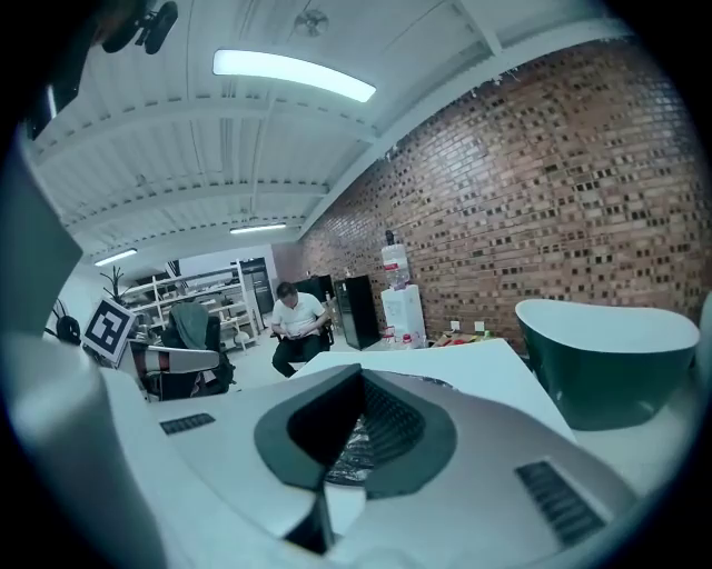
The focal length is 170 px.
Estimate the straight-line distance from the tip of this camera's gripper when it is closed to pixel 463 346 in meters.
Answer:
0.62

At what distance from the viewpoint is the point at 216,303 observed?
9.928 feet

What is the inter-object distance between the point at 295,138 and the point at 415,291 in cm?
229.3

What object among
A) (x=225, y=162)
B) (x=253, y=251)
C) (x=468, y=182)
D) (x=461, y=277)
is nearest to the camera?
(x=468, y=182)

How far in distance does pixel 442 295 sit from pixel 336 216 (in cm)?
214.3

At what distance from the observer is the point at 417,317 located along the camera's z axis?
1.65 m

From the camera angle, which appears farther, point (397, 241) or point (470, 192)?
point (397, 241)

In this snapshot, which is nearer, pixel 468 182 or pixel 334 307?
pixel 468 182

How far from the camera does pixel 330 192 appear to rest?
2.78 metres

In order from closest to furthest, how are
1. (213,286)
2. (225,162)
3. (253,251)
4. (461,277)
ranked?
1. (461,277)
2. (225,162)
3. (213,286)
4. (253,251)

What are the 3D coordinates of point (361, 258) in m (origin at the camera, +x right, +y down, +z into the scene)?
(0.050, -0.374, 2.502)

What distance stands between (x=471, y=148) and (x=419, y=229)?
0.88 m

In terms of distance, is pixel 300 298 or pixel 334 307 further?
pixel 334 307

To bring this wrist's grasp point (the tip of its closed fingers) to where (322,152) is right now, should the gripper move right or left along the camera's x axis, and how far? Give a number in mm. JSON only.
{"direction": "left", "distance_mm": 492}

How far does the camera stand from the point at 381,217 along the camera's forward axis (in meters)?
1.99

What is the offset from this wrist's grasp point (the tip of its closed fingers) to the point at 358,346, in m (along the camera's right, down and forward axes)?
(0.023, 0.841, 2.180)

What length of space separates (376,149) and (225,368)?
2895 millimetres

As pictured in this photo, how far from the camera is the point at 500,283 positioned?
3.643 feet

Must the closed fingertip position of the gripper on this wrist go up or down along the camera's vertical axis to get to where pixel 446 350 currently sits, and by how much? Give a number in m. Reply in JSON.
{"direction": "down", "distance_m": 0.194}

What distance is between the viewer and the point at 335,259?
123.41 inches

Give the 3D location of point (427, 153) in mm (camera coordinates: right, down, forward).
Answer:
(669, -1237, 1301)

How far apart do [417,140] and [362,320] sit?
226.0 centimetres

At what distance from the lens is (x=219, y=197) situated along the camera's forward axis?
1964mm

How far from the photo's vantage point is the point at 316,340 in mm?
1598

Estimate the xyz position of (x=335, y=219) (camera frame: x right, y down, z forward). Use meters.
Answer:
(-0.393, -1.128, 2.843)

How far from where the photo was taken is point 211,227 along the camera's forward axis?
3.04 meters

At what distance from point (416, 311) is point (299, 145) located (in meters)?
2.46
